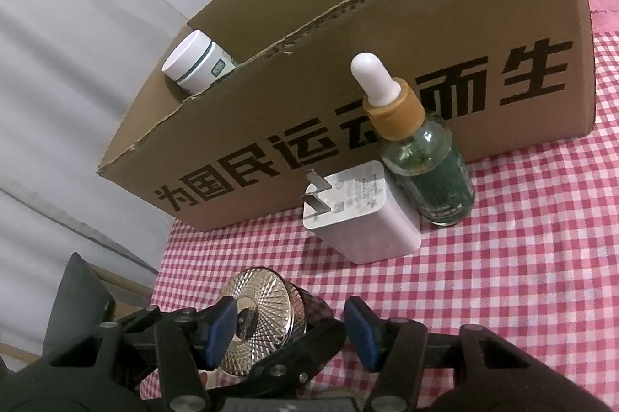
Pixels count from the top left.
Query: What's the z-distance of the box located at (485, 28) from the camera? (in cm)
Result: 9.4 cm
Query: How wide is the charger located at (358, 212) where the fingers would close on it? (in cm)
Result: 5.3 cm
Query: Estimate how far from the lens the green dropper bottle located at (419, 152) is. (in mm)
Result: 124 mm
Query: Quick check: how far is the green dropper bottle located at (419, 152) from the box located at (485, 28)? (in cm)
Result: 5.7 cm
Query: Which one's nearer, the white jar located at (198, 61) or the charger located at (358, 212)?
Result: the charger
